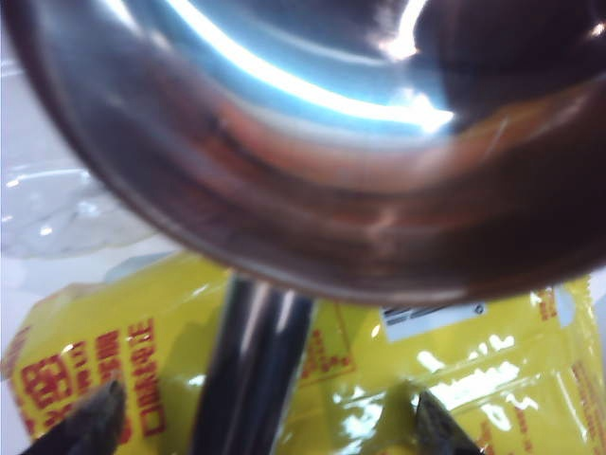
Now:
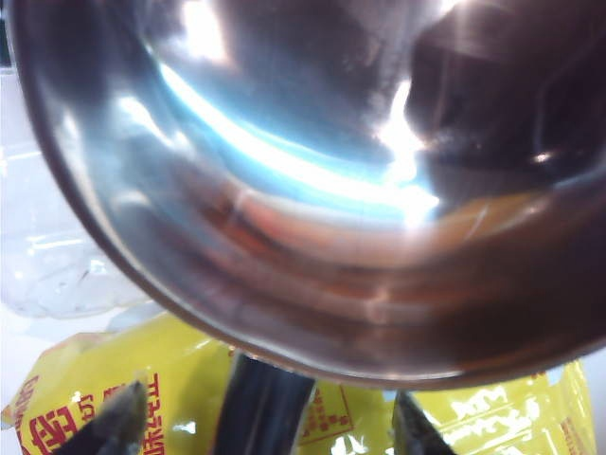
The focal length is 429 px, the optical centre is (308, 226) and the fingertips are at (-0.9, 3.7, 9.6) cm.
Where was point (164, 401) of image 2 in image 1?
[159, 346]
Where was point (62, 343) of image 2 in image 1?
[55, 294]
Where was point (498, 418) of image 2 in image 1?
[507, 360]
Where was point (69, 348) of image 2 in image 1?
[61, 298]
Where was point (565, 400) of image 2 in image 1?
[577, 343]
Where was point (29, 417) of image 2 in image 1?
[21, 366]
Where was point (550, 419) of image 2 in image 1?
[561, 361]
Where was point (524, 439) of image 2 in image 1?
[534, 383]
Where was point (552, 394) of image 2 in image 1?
[563, 336]
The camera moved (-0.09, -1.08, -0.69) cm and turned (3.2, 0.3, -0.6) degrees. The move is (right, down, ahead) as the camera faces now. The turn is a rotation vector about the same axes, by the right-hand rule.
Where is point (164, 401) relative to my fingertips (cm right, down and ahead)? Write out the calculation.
Match in image 1: (159, 346)
Lens distortion: small
Corrected for the turn = (159, 346) rotated by (-3.2, -0.3, 0.6) degrees = (152, 371)
Disparity in y = 371 - 401 = -30 px
Pixels from centre = 371 - 226 = 145 px
Depth = (focal length * move down - pixels from centre * move ahead) / disparity = (429 * (-1.08) - 145 * (-0.69)) / (-30) = (-463.32 - (-100.05)) / (-30) = -363.27 / (-30) = 12.1 cm
Right of the camera = (x - centre x) * depth / focal length = (164 - 308) * 12.1 / 429 = -4.1 cm
Down from the camera = (y - centre y) * depth / focal length = (401 - 226) * 12.1 / 429 = 4.9 cm
Offset = (right, down, depth) - fingertips = (-4.1, 4.9, 12.1) - (-0.9, 3.7, 9.6) = (-3.2, 1.2, 2.5) cm
Between the fingers? no
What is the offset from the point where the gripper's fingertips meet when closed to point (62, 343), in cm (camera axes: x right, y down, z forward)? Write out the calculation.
Match in image 1: (55, 294)
Lens distortion: small
Corrected for the turn = (55, 294) rotated by (-3.2, -0.3, 0.6) degrees = (48, 316)
Disparity in y = 316 - 343 = -27 px
Pixels from centre = 316 - 226 = 90 px
Depth = (focal length * move down - pixels from centre * move ahead) / disparity = (429 * (-1.08) - 90 * (-0.69)) / (-27) = (-463.32 - (-62.1)) / (-27) = -401.22 / (-27) = 14.9 cm
Right of the camera = (x - centre x) * depth / focal length = (62 - 308) * 14.9 / 429 = -8.5 cm
Down from the camera = (y - centre y) * depth / focal length = (343 - 226) * 14.9 / 429 = 4.1 cm
Offset = (right, down, depth) - fingertips = (-8.5, 4.1, 14.9) - (-0.9, 3.7, 9.6) = (-7.6, 0.4, 5.3) cm
Between the fingers? no
